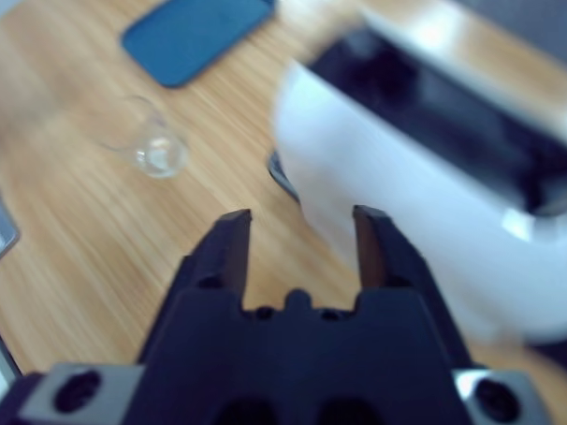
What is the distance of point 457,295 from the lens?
0.503 ft

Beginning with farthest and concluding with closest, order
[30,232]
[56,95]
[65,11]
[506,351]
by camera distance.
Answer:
1. [65,11]
2. [56,95]
3. [30,232]
4. [506,351]

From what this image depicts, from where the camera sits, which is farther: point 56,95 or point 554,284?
point 56,95

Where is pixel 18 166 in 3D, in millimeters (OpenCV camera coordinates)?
(-402, -70, 433)

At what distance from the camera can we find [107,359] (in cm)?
33.0

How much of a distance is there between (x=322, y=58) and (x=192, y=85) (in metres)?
0.329

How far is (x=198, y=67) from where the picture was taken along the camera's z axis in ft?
1.439

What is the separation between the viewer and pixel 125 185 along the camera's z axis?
0.397 metres

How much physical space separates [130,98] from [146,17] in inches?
6.40

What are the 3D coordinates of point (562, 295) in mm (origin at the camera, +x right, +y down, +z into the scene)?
(119, 35, 109)

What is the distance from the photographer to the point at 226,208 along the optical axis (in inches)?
14.44

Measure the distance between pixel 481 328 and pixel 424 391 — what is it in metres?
0.158

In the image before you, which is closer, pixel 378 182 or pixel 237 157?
pixel 378 182

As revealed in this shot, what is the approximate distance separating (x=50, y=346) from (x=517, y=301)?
0.474 meters

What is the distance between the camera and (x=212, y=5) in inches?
18.78

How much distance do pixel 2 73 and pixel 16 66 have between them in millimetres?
30

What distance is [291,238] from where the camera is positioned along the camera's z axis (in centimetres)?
34.3

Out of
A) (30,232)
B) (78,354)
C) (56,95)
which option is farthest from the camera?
(56,95)

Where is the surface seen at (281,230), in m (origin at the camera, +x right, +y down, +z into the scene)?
(-0.003, 0.023, 0.348)

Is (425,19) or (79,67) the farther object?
(79,67)

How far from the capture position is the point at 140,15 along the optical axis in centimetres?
49.2

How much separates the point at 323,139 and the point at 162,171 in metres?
0.303

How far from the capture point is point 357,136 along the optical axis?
0.146 meters
